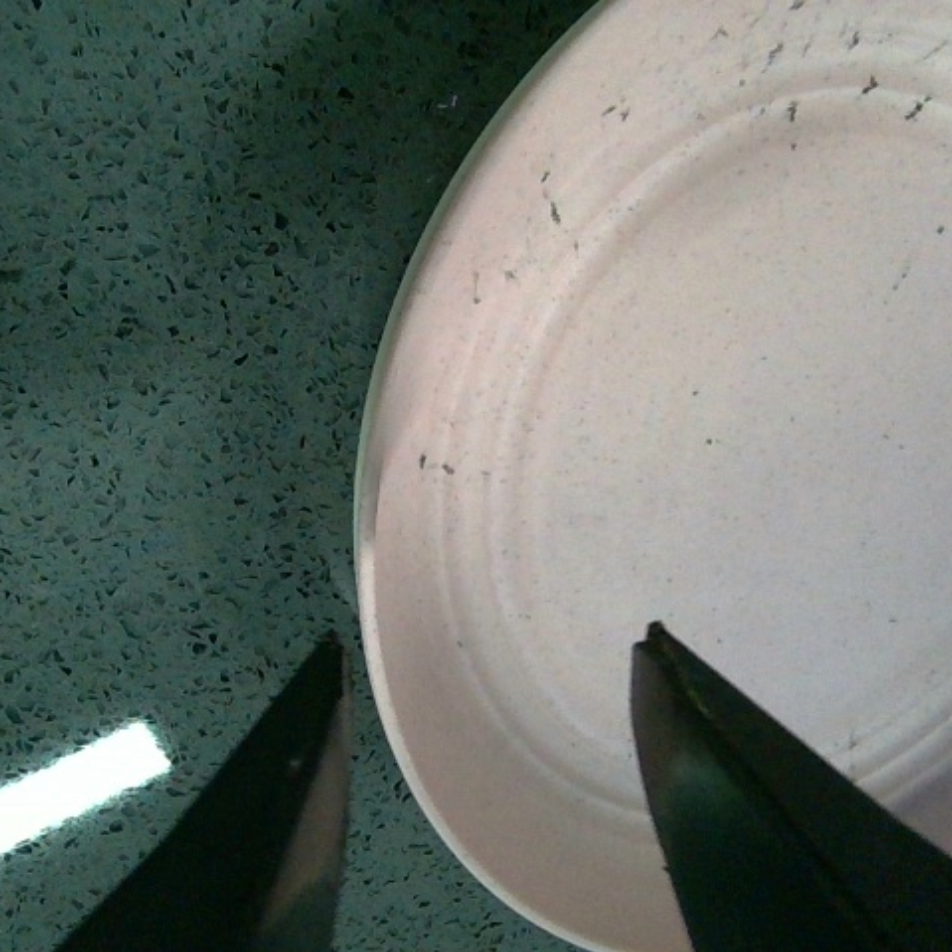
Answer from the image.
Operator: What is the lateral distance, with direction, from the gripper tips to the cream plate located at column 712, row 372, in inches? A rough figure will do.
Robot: Approximately 2 in to the right.
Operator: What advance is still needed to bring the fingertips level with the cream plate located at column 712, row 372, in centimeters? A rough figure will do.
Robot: Estimated 8 cm.
